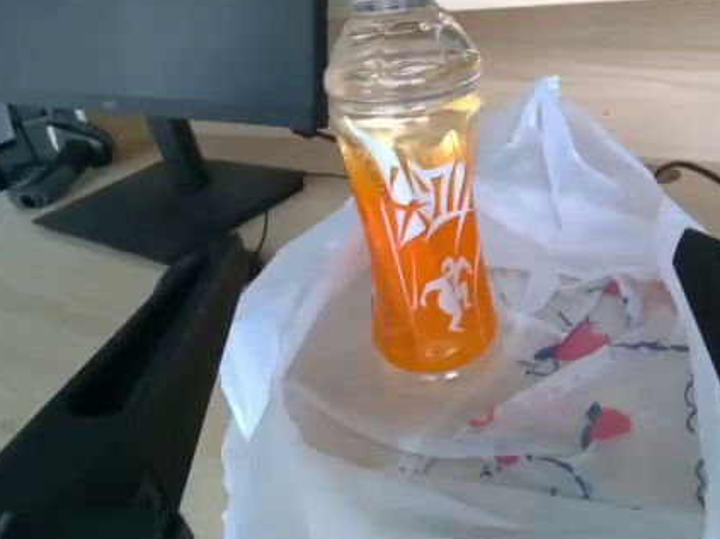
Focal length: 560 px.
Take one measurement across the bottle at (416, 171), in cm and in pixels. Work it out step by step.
Actual size ≈ 5.3 cm
Endpoints: (349, 175), (473, 168)
Apparent size = √((473 − 349)² + (175 − 168)²) = 124 px
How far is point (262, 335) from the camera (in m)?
0.237
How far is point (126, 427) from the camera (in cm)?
7.1
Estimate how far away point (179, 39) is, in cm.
42.0
